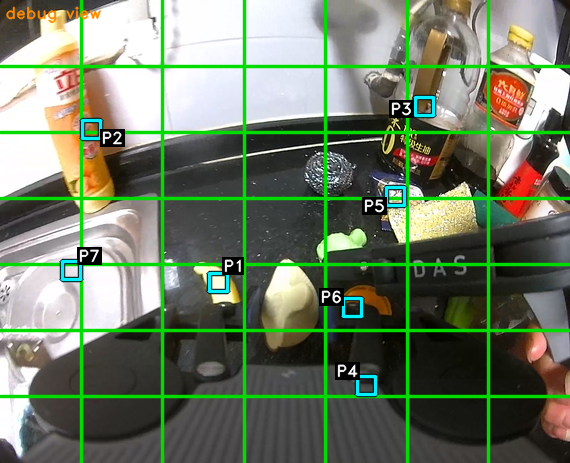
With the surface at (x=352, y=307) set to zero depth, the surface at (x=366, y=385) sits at -44 mm.
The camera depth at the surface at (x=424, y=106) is 256 mm.
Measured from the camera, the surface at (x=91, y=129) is 217 mm away.
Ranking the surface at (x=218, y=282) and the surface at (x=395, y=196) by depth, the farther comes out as the surface at (x=395, y=196).
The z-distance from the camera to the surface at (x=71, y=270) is 224 mm.
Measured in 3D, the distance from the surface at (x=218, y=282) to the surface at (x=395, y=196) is 215 mm.
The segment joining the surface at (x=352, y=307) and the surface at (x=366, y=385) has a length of 45 mm.
